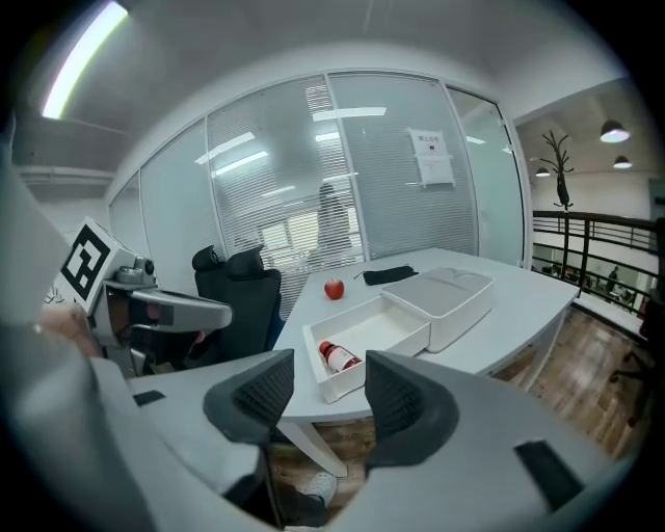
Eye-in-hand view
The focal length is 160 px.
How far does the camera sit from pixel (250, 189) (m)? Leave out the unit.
1.003
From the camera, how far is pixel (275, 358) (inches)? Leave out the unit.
3.4
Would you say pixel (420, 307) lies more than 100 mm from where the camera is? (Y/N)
Y
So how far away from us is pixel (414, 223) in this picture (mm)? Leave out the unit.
1078
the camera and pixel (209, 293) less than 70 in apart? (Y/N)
Y
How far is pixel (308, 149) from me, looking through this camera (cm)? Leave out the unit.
94.5
